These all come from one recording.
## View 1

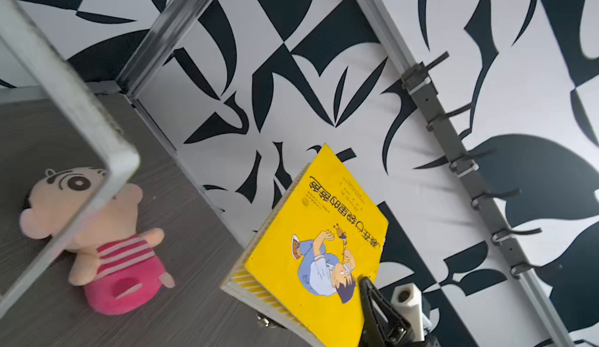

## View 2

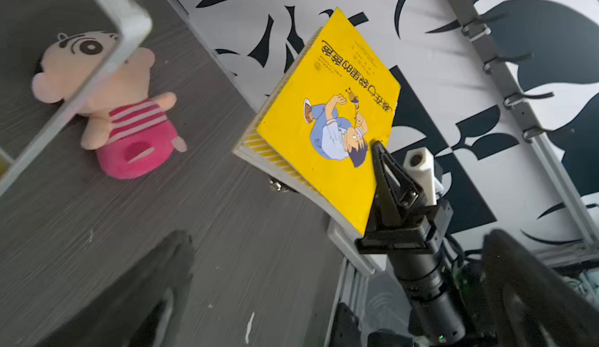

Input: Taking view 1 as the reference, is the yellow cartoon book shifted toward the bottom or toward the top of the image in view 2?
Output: toward the top
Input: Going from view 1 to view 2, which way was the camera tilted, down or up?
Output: down
